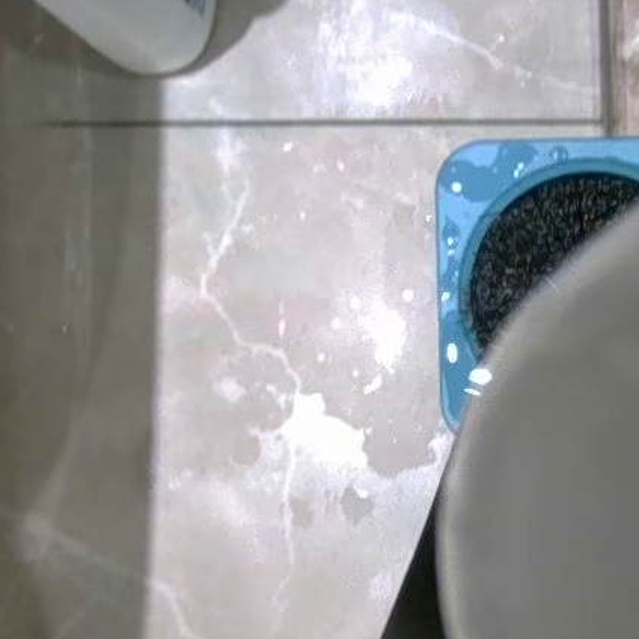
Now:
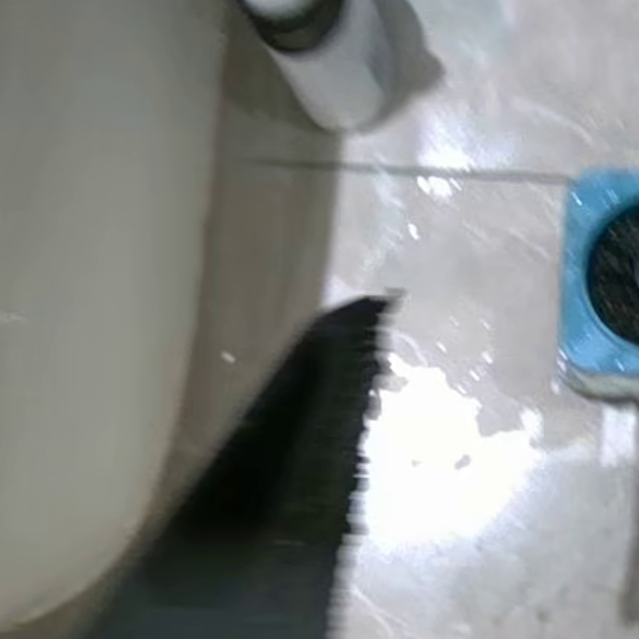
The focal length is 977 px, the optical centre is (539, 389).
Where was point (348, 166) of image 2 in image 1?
[174, 122]
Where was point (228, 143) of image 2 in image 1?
[7, 100]
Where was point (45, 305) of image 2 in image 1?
out of view
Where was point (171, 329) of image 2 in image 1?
out of view
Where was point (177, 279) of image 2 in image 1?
out of view
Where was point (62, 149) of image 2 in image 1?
out of view
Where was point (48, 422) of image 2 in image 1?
out of view
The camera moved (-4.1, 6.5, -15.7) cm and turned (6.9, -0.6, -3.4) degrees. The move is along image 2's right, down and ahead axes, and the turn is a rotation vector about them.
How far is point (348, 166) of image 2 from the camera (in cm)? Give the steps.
Match in image 1: (174, 122)
Lens distortion: small
Corrected for the turn = (174, 122) rotated by (-6.9, 0.6, 3.4) degrees = (208, 226)
Shift in x = 208 − 348 = -140 px
Pixels from centre = 208 − 539 = -331 px
Depth = (focal length × move right − pixels from centre × move ahead) / shift = (977 × (-4.1) − (-331) × (-15.7)) / (-140) = (-4005.7 − 5196.7) / (-140) = -9202.4 / (-140) = 65.7 cm
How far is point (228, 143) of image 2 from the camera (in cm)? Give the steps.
Match in image 1: (7, 100)
Lens distortion: too large to triangulate
Depth by eye ≈ 64.8 cm
